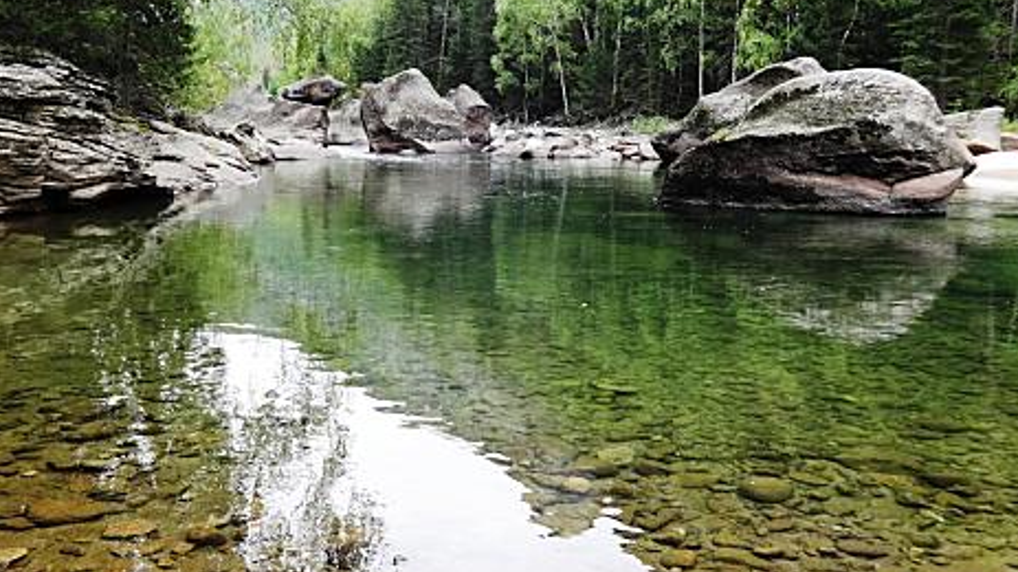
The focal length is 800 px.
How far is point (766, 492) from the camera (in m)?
4.359
